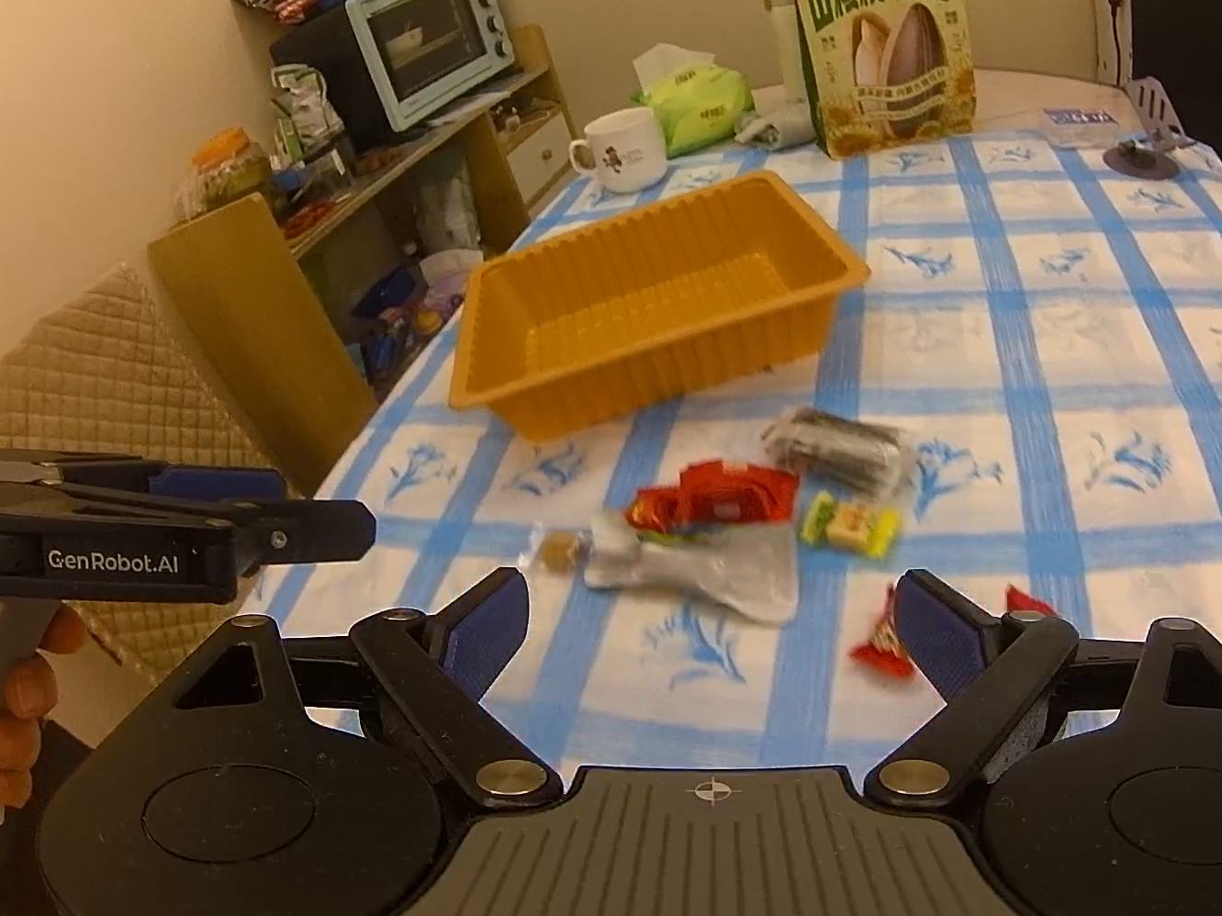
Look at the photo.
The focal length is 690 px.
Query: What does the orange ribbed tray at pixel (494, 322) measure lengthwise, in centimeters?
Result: About 27.3 cm
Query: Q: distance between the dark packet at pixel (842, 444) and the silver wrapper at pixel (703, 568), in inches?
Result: About 4.0 in
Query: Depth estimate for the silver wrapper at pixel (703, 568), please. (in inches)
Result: About 12.9 in
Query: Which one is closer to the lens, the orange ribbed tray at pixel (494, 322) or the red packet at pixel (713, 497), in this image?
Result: The red packet
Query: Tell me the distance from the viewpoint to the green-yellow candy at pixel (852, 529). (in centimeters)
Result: About 33.5 cm
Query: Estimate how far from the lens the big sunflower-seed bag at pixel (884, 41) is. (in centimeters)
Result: About 62.5 cm
